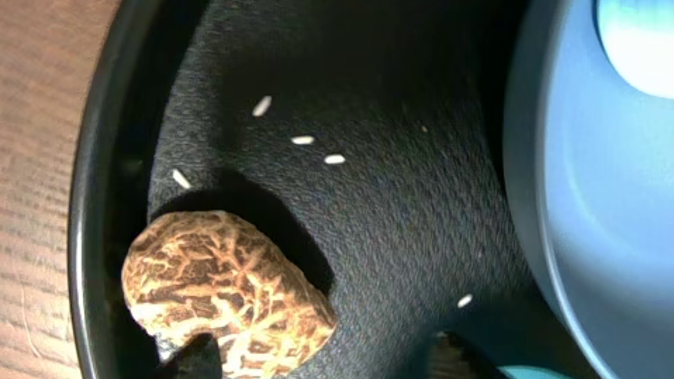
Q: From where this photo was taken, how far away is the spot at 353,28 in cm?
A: Maybe 14.0 centimetres.
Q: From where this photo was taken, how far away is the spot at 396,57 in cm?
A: Maybe 14.4 centimetres.
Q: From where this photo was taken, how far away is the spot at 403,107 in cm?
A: Maybe 14.8 centimetres.
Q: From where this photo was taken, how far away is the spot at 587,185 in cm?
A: Maybe 16.7 centimetres.
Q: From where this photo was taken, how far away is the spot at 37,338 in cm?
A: Maybe 14.2 centimetres.
